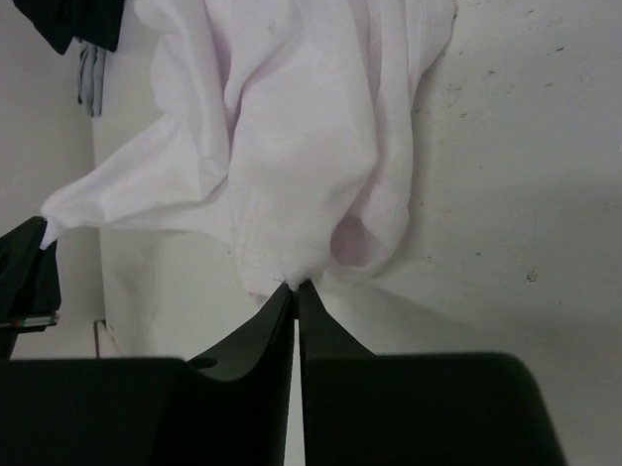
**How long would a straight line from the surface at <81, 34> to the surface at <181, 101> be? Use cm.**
30.7 cm

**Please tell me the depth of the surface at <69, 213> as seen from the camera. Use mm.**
288 mm

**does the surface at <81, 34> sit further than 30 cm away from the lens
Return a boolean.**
true

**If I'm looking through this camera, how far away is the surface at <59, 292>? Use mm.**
328 mm

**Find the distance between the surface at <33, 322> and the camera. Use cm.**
31.6 cm

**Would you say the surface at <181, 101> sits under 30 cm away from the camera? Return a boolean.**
true

